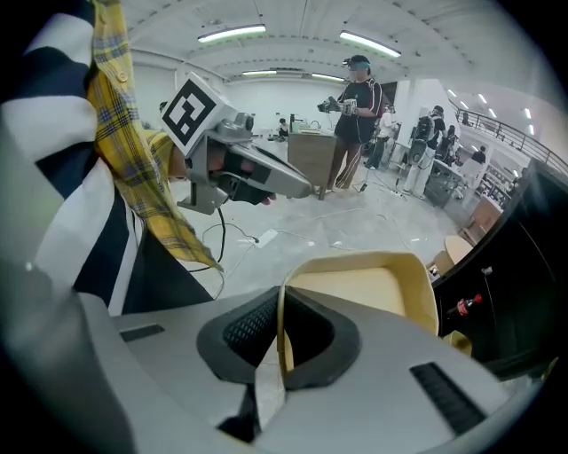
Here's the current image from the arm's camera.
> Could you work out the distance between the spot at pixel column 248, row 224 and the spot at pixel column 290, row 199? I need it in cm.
63 centimeters
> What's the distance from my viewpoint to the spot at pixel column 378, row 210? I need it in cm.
151 centimeters
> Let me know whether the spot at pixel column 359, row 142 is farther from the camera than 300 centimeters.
no
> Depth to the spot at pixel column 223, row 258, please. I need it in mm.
975 millimeters
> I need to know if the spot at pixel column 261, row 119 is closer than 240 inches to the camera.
yes
